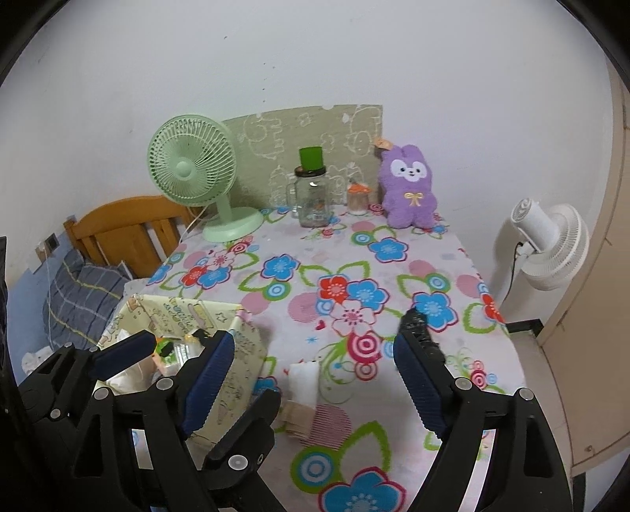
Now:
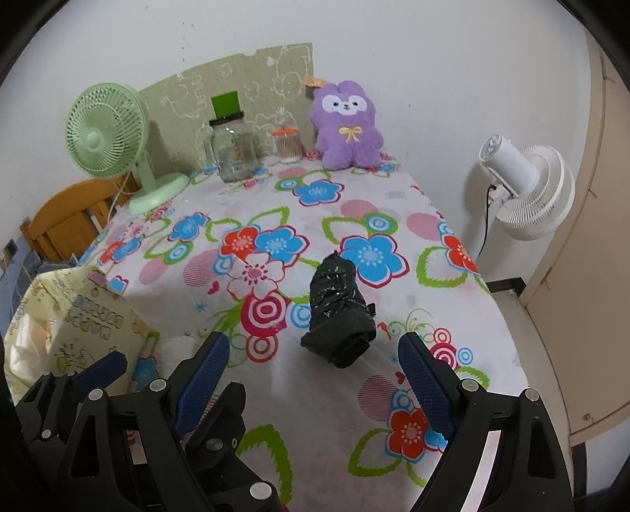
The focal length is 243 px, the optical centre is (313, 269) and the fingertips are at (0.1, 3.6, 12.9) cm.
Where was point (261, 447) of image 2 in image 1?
[369, 436]
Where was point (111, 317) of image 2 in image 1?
[250, 346]
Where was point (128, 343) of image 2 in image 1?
[254, 366]
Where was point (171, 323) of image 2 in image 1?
[286, 350]
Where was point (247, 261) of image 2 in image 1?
[344, 306]
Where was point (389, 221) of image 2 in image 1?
[444, 281]
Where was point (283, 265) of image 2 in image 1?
[373, 311]
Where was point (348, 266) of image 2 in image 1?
[424, 318]
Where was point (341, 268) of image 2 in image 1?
[420, 319]
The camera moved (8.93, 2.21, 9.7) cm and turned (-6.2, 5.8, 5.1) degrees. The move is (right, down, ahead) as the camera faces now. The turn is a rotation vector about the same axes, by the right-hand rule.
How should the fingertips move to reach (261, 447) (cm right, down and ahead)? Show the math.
Same point in image 1: (369, 436)
Lens distortion: too large to triangulate
Depth by eye ≈ 13.5 cm
Right of the camera ≈ -3.7 cm
Down from the camera ≈ 12.5 cm
Offset = (right, down, depth) - fingertips = (-3.7, 12.5, 13.5) - (0.1, 3.6, 12.9) = (-3.8, 8.9, 0.6) cm
Between the fingers? no
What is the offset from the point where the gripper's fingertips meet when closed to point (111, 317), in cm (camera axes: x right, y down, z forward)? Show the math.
Same point in image 1: (250, 346)
Lens distortion: too large to triangulate
Depth by eye ≈ 15.7 cm
Right of the camera ≈ -17.9 cm
Down from the camera ≈ 4.2 cm
Offset = (right, down, depth) - fingertips = (-17.9, 4.2, 15.7) - (0.1, 3.6, 12.9) = (-18.0, 0.6, 2.8) cm
Between the fingers? no
